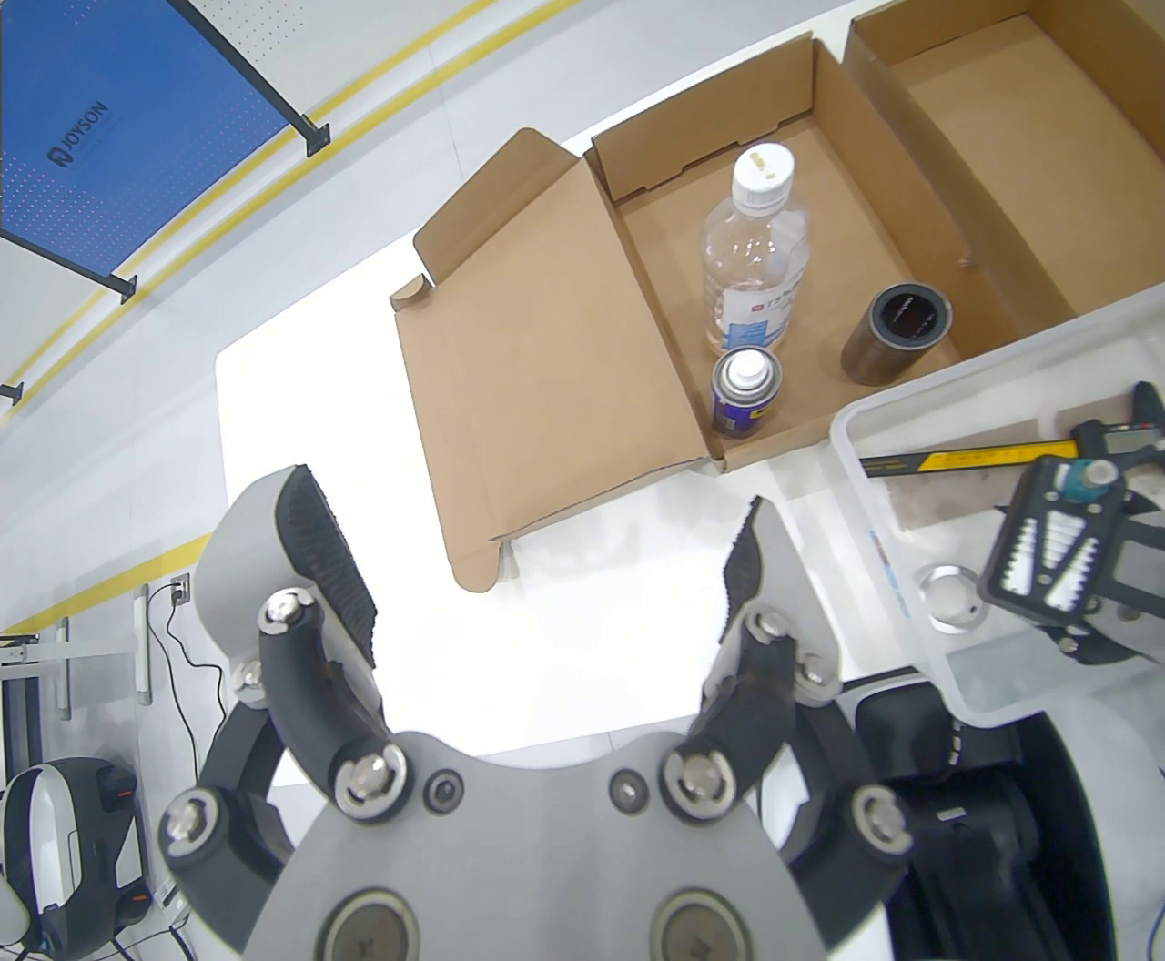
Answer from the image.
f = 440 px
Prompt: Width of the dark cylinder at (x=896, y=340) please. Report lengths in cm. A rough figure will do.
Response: 5

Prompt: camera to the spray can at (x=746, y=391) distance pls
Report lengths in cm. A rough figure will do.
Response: 28

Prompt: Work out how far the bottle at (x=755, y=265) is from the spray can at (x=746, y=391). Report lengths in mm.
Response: 76

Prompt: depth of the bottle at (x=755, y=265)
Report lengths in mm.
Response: 257

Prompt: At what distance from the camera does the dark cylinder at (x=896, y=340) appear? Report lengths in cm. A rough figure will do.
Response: 28

